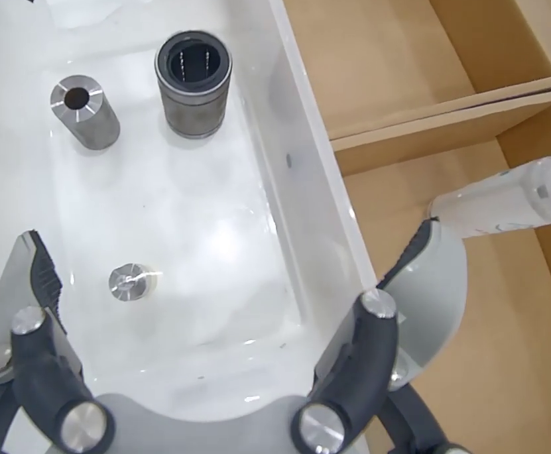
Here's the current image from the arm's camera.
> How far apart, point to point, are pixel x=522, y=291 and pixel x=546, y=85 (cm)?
I'd say 16.6 cm.
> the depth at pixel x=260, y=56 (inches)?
The depth is 8.7 in.
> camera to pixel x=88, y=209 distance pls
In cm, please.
It's 23.3 cm away.
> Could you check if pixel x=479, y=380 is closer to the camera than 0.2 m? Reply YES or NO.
NO
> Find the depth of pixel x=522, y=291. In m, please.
0.297 m, roughly.
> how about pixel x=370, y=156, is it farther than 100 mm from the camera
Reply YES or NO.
YES
